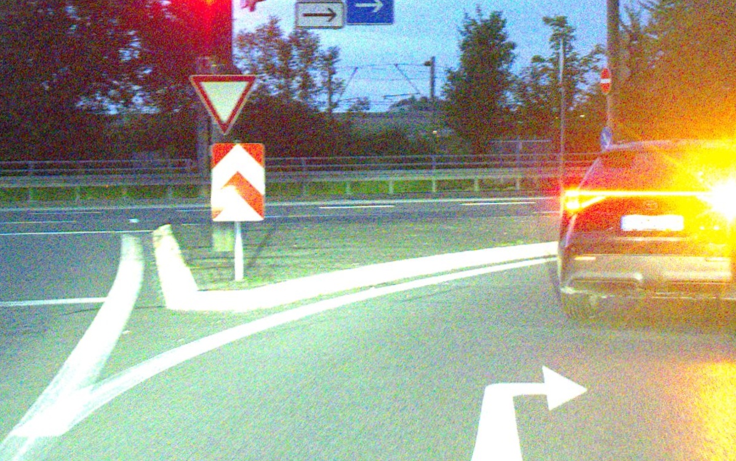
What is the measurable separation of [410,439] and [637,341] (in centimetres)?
617

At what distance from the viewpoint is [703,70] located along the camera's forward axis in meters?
70.2

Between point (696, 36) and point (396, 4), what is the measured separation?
150 feet

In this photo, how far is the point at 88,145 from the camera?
63597mm

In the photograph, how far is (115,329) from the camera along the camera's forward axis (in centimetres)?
1766

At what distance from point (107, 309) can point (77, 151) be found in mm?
44414

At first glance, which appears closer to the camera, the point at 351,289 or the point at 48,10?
the point at 351,289

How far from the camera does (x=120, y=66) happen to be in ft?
206

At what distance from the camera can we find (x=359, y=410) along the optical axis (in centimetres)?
1249

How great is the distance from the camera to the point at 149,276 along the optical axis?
78.9 ft

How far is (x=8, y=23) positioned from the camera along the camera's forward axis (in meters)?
62.1

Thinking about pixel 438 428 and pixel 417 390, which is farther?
pixel 417 390

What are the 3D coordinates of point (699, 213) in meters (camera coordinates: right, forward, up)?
(2.70, 17.22, 0.14)

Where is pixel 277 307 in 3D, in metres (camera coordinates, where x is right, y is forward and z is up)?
(-0.83, 19.39, -0.70)

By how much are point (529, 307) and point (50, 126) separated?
4412 cm

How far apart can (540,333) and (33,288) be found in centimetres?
722

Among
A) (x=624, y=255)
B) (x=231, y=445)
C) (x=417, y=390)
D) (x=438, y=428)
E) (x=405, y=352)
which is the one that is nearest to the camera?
(x=231, y=445)

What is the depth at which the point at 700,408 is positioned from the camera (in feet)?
42.3

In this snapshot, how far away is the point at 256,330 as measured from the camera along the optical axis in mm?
17409

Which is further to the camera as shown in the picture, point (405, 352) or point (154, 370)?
point (405, 352)

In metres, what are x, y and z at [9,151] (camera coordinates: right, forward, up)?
(-10.82, 63.45, 2.35)

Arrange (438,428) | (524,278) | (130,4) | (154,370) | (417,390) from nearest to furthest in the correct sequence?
(438,428) → (417,390) → (154,370) → (524,278) → (130,4)

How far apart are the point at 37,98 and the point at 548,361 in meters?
48.8
